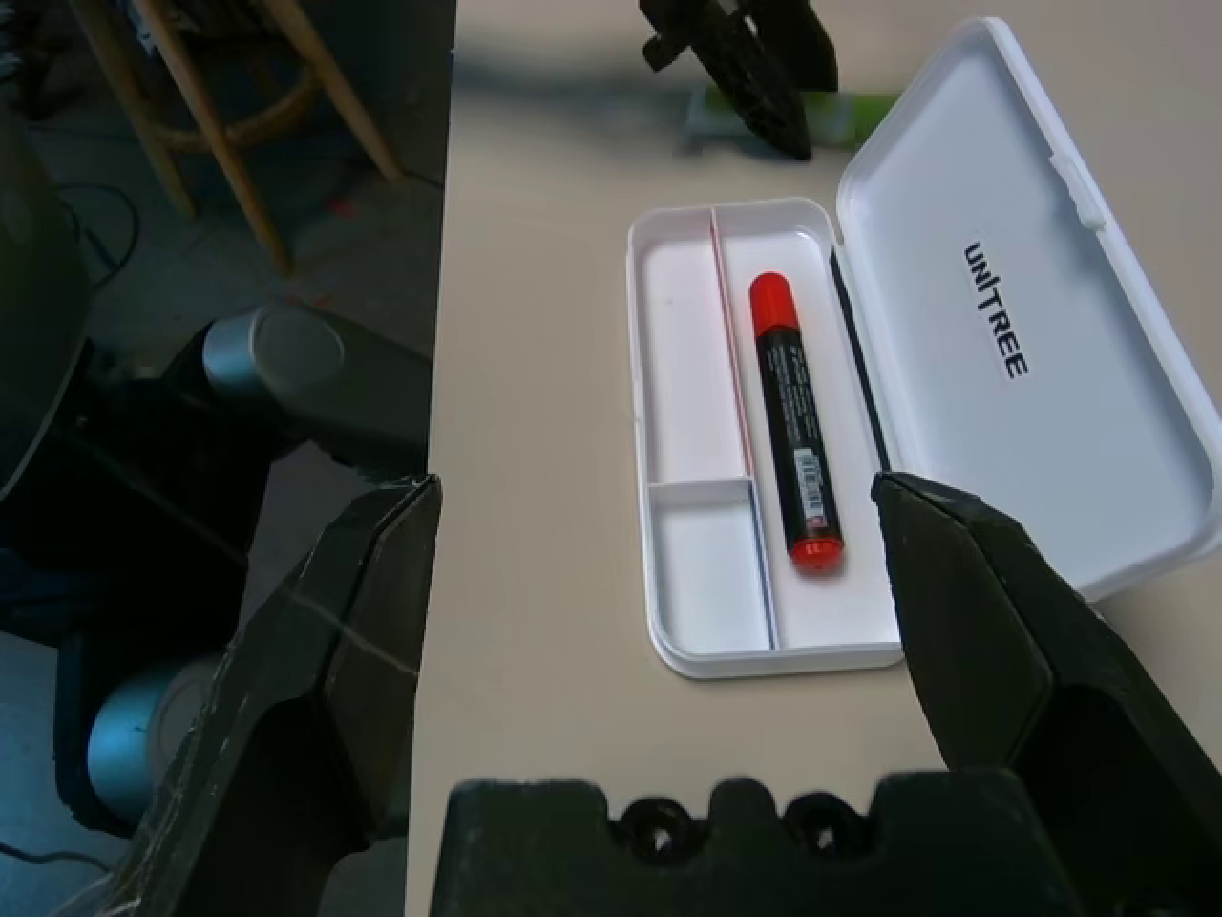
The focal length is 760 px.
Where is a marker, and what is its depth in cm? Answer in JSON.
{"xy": [808, 505], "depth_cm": 24.6}
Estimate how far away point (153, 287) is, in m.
1.481
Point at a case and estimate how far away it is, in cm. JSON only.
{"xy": [995, 354], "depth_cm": 23.0}
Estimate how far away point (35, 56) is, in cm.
182.9
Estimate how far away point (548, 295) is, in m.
0.322
